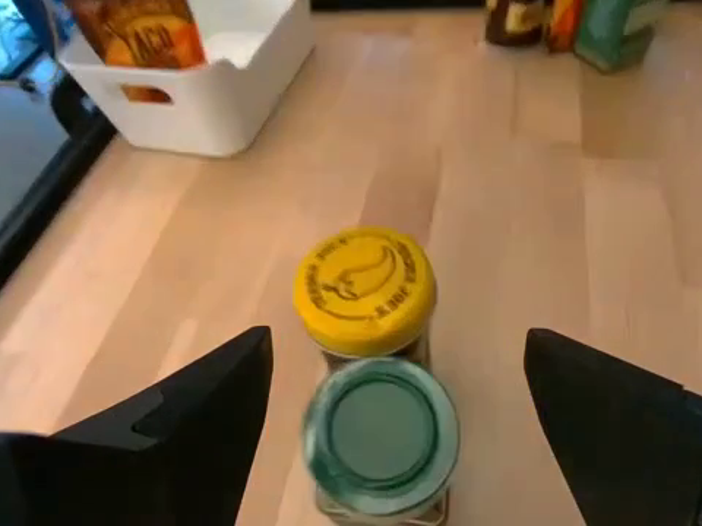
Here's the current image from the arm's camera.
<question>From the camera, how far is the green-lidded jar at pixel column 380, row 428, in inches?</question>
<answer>~5.2 inches</answer>
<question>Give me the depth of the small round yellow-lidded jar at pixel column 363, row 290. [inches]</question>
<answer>~6.2 inches</answer>
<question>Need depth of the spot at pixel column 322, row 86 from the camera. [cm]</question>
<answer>~41.5 centimeters</answer>
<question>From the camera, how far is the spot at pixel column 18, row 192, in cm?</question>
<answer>~180.4 centimeters</answer>
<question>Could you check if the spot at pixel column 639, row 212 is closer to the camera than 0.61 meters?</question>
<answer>yes</answer>
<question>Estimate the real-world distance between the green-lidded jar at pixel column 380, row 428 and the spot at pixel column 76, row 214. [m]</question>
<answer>~0.331 meters</answer>
